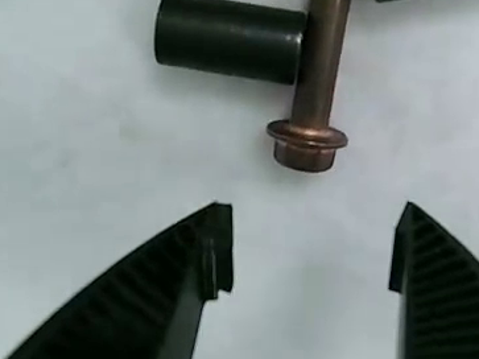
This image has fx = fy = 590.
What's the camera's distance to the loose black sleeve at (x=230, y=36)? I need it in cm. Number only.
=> 14.0
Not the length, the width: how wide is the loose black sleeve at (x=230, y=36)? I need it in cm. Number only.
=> 1.8
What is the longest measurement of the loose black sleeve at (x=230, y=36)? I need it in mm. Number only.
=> 34
